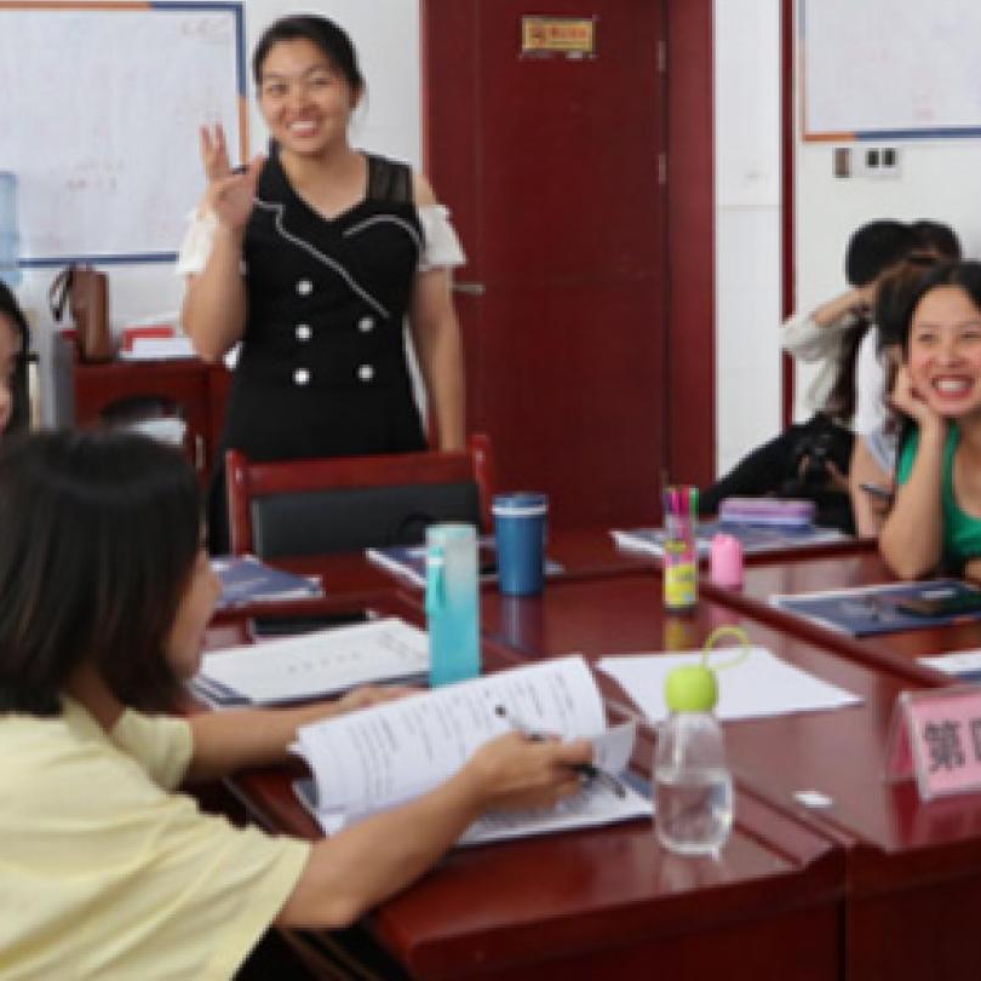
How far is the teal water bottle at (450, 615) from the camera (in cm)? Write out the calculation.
Opposite edges: (450, 524), (453, 684)
True size ~ 17.8 cm
Size in the image = sqrt((453 - 450)**2 + (684 - 524)**2) = 160 px
Focal length ~ 1850 px
Depth = focal length * true size / size in the image = 1850 * 17.8 / 160 = 205.8 cm
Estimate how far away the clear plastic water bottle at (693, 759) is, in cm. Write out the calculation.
Opposite edges: (693, 663), (693, 857)
True size ~ 16.6 cm
Size in the image = 857 - 663 = 194 px
Depth = focal length * true size / size in the image = 1850 * 16.6 / 194 = 158.3 cm
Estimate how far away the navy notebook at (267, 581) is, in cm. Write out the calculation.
Opposite edges: (220, 589), (319, 578)
True size ~ 14.0 cm
Size in the image = sqrt((319 - 220)**2 + (589 - 578)**2) = 100 px
Depth = focal length * true size / size in the image = 1850 * 14.0 / 100 = 259.0 cm
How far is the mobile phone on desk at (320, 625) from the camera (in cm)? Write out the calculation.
Opposite edges: (253, 629), (374, 617)
True size ~ 15.5 cm
Size in the image = sqrt((374 - 253)**2 + (629 - 617)**2) = 122 px
Depth = focal length * true size / size in the image = 1850 * 15.5 / 122 = 235.0 cm
